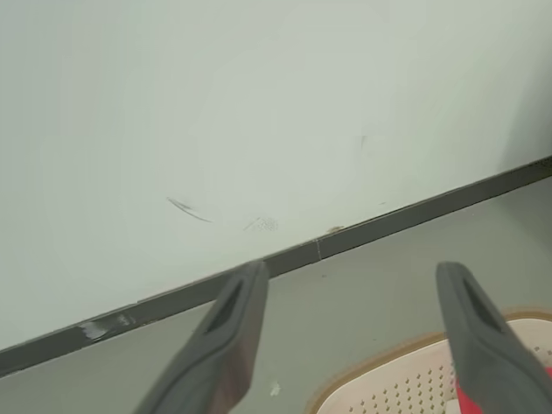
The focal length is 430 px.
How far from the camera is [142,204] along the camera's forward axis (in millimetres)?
577

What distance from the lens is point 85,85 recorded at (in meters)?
0.479

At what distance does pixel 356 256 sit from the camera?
671 mm

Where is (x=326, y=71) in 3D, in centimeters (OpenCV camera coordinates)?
(6.1, -16.3, 51.6)

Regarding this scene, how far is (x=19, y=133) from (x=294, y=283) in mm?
387

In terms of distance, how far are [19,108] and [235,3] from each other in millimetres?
243

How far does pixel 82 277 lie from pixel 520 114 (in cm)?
67.3

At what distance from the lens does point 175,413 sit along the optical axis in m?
0.069

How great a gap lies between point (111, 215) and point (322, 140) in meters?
0.281

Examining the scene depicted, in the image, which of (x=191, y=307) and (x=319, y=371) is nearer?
(x=319, y=371)

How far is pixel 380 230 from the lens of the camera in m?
0.685

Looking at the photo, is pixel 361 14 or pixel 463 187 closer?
pixel 361 14

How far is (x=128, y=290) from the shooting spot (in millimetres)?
656

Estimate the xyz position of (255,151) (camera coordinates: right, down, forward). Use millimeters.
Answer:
(-24, -70, 563)

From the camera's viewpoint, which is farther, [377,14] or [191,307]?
[191,307]

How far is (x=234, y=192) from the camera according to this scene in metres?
0.596

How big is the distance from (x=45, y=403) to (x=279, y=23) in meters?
0.566

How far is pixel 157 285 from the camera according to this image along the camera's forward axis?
26.16 inches

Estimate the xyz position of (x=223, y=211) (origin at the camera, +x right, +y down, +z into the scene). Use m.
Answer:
(-0.069, 0.006, 0.609)

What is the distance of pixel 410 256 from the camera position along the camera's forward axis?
0.642 m

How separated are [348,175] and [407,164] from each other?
0.308 feet
